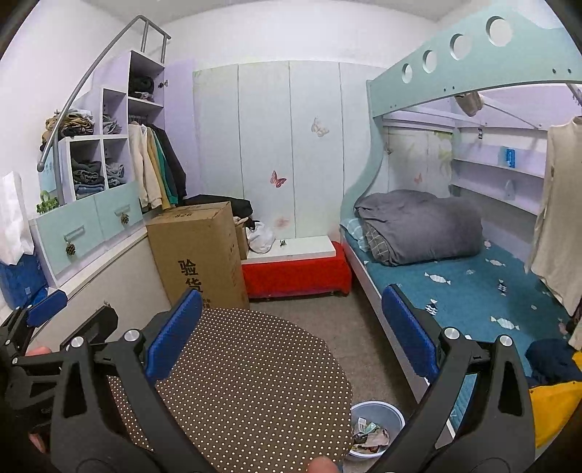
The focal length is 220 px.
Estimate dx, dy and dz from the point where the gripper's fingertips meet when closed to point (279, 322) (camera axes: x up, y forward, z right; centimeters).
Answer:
(-20.7, 39.8, -3.4)

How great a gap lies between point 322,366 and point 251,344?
0.170 m

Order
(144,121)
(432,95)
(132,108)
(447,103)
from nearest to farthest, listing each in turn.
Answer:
1. (432,95)
2. (132,108)
3. (144,121)
4. (447,103)

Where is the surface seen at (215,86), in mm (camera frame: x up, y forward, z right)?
(1091, 1444, -598)

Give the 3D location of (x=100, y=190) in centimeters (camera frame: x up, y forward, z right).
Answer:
(17.3, 80.9, -95.7)

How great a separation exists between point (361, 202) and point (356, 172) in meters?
0.242

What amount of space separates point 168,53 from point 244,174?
135.3 cm

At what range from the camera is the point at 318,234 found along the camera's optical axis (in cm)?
186.2

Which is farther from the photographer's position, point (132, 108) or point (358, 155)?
point (358, 155)

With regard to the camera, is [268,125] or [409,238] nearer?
[409,238]

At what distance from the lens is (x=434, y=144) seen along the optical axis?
1611mm

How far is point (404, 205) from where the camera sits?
1.469 meters

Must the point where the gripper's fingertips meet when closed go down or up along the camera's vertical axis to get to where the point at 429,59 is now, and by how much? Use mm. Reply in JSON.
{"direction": "up", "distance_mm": 845}

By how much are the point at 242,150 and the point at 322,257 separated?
1.000 m

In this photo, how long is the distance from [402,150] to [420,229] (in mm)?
805

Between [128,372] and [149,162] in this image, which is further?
[149,162]

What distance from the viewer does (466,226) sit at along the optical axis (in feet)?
3.731

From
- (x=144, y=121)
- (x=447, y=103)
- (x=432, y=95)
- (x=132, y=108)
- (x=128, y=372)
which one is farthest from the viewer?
(x=447, y=103)

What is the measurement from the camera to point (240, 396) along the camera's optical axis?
1.052ft

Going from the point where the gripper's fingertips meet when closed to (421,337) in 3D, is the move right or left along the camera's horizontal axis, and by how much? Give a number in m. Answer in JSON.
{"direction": "right", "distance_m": 0.048}

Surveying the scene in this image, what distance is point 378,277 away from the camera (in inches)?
44.91

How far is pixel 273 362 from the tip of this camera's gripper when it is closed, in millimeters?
375

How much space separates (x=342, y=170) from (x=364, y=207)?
1.129 feet

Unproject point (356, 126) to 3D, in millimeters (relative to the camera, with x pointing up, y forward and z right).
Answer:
(769, 1589, 501)

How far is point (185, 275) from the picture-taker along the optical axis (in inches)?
45.10

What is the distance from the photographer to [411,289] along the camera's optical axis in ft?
3.269

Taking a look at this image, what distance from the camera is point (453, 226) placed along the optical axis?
45.44 inches
